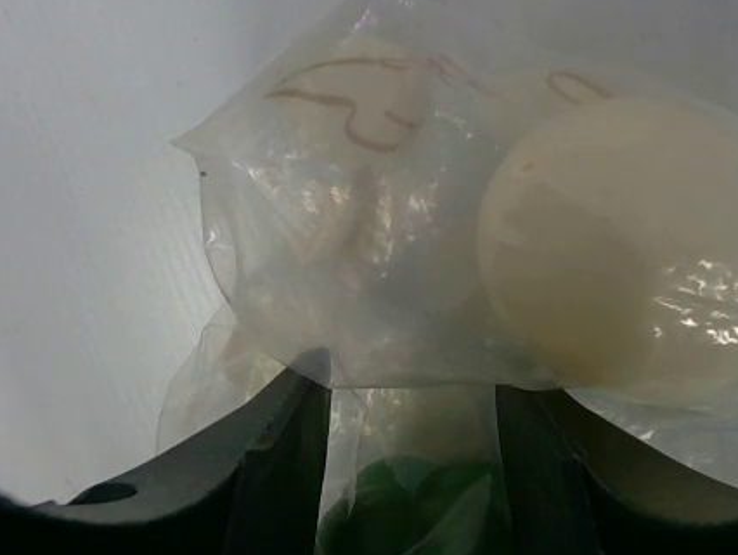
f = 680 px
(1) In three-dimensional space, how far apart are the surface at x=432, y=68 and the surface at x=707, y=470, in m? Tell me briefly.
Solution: 0.104m or so.
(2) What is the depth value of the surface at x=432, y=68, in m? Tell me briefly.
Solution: Roughly 0.135m.
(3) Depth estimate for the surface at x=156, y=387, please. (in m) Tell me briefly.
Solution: Roughly 0.191m from the viewpoint.
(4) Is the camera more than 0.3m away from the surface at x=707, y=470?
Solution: no
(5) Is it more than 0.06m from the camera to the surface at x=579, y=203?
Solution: yes
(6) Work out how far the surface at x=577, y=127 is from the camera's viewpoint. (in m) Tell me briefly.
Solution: Maybe 0.131m.
